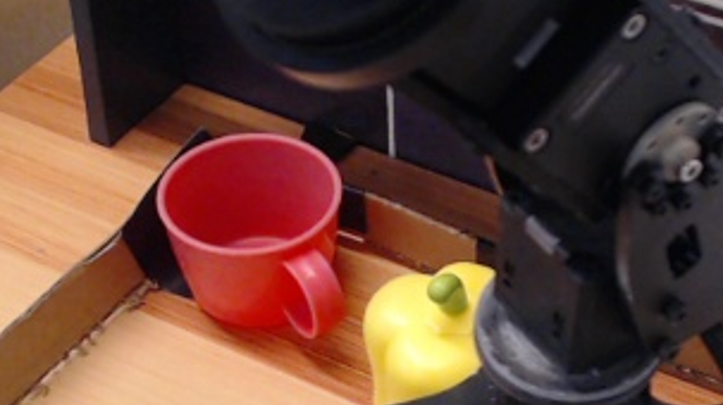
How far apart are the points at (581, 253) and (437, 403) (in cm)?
8.6
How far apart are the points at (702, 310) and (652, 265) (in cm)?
3.0
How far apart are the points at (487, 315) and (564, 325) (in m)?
0.026
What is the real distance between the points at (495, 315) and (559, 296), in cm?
2.8
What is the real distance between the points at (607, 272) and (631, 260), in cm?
1.3
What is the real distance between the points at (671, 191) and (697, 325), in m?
0.048
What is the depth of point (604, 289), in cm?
26.7
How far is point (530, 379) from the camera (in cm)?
29.1
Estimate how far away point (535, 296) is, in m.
0.284
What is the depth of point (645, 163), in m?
0.236
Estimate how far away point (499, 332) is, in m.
0.299
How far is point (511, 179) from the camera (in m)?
0.286
